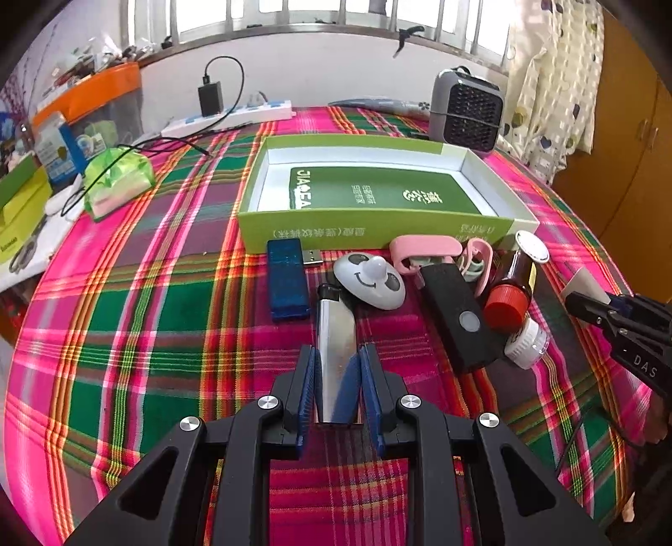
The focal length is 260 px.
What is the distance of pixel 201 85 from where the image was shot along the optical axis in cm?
43.7

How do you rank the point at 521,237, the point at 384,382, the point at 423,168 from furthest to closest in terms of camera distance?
the point at 423,168, the point at 521,237, the point at 384,382

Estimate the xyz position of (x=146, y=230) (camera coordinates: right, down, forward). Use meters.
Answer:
(-0.179, -0.052, 0.194)

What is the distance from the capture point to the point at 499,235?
0.17m

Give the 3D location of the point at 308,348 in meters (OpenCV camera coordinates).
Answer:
(-0.012, 0.028, 0.112)

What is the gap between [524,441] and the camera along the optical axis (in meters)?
0.10

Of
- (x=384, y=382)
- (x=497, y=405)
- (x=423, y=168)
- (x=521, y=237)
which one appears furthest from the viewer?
(x=423, y=168)

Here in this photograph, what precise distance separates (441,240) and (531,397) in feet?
0.40

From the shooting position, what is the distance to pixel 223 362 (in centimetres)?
12.6

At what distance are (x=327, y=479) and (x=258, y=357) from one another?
0.07 m

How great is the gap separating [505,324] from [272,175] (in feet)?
0.80

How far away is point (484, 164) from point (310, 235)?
22.2 centimetres

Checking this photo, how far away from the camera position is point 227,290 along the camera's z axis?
0.15m

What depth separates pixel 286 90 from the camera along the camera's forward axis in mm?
513

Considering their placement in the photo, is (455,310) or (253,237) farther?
(253,237)

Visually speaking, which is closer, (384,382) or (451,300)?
(384,382)

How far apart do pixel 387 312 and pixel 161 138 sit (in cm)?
49.9

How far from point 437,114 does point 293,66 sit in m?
0.43

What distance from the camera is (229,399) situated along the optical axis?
11.3cm

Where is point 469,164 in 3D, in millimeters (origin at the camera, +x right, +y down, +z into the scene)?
(165, -149, 262)

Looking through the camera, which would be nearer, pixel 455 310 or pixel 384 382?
pixel 384 382

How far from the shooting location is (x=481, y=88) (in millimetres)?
239

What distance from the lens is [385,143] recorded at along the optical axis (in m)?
0.25
